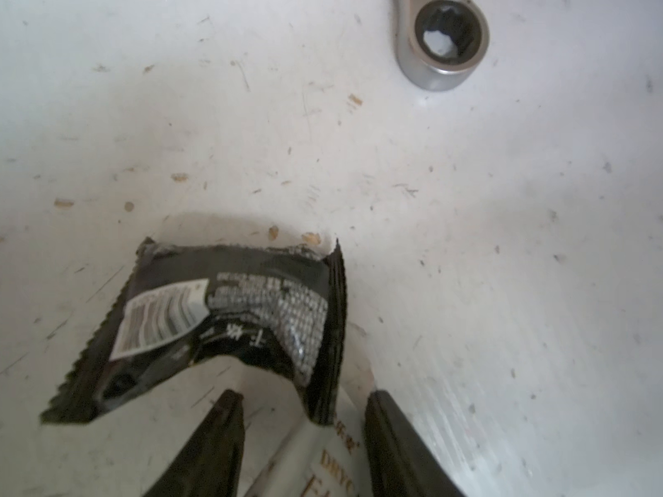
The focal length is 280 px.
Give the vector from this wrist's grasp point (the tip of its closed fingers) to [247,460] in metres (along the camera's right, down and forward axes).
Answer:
(-0.020, 0.019, -0.001)

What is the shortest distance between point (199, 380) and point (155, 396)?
16 mm

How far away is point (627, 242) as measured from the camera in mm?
119

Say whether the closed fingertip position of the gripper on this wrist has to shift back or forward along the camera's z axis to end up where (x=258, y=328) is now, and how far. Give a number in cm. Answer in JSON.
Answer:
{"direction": "back", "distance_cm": 2.3}

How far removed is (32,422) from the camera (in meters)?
0.085

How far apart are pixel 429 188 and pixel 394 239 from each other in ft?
0.076

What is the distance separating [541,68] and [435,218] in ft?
0.247

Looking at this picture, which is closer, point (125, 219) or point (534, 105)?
point (125, 219)

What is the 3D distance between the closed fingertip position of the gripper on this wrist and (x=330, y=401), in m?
0.029

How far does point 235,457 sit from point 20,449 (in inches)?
3.06

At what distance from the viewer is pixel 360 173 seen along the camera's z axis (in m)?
0.108

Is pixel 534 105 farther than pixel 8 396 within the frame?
Yes

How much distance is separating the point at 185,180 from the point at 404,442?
0.104 meters

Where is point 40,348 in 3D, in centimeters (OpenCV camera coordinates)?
(-10.1, 3.3, 8.7)

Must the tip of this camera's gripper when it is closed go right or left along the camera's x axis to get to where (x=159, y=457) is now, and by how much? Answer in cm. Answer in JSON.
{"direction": "left", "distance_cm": 5.0}

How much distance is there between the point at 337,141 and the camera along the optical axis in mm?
108

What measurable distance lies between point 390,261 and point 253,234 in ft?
0.169

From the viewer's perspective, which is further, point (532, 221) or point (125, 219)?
point (532, 221)

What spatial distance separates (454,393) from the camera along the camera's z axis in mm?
105

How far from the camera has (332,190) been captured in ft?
0.347

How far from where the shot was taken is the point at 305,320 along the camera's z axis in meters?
0.073

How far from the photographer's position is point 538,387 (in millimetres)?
110

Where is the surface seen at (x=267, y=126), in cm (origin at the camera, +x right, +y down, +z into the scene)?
(-2.5, -4.4, 10.5)

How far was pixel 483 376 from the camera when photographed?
0.352 feet

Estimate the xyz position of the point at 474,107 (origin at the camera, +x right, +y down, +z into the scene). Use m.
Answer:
(0.056, -0.053, 0.116)
